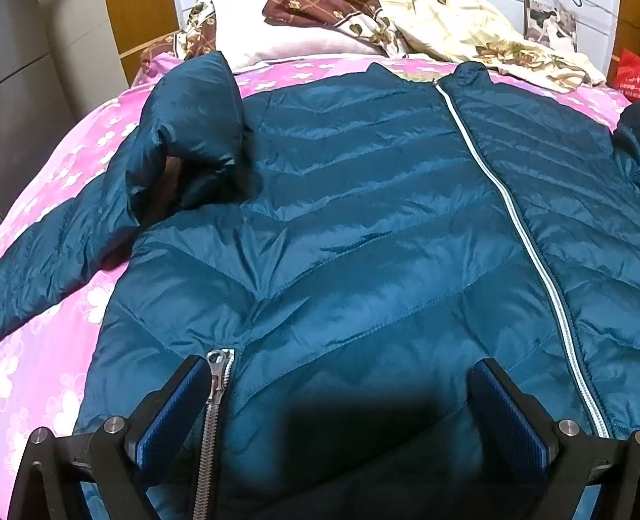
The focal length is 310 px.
> So how far away from us is the dark teal padded jacket at 371,248 in this picture? Answer in mm. No need to be exact.
around 165 mm
> So how far away from us is the spot at pixel 318,266 in this picture? Answer in mm. No need to be exact.
around 165 mm
> So how far away from us is the spot at pixel 502,266 in this picture? Answer in mm. No need to be exact.
around 150 mm
> So how far away from us is the spot at pixel 483,145 in this picture? Answer in mm. No need to be exact.
around 252 mm
> So how far away from us is the spot at pixel 223,145 in this picture? Answer in mm. No need to be exact.
around 182 mm
> So how far away from us is the spot at pixel 326,455 in this picture? Answer in mm. No need to be exact.
around 100 mm
> Let me know the depth of the spot at pixel 298,459. Answer in mm. No need to be exact.
around 101 mm
> Need depth of the spot at pixel 451,472 from the camera. Answer in mm. No need to be exact.
around 87 mm
